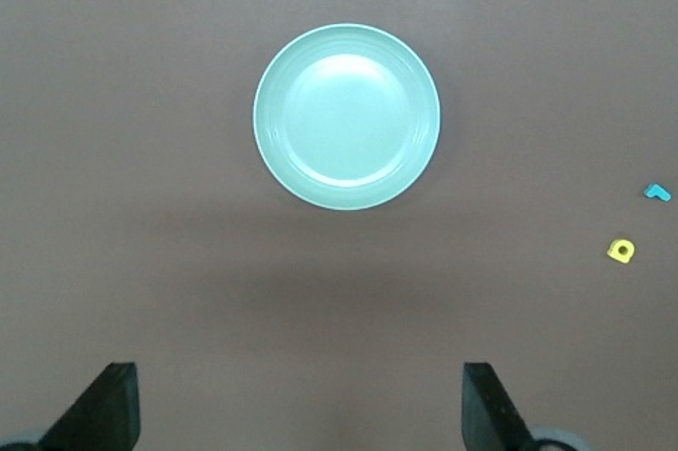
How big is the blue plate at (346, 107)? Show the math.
True span ≈ 19.6 cm
Opposite edges: (346, 24), (346, 209)
Span in the image = 209 - 24 = 185 px
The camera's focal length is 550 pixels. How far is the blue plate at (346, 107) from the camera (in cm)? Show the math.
Depth = focal length * true span / span in the image = 550 * 19.6 / 185 = 58.3 cm
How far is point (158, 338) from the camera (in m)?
0.646
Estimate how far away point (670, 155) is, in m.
0.611
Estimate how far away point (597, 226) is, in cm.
62.4
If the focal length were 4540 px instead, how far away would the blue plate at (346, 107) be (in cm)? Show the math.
Depth = focal length * true span / span in the image = 4540 * 19.6 / 185 = 481.0 cm
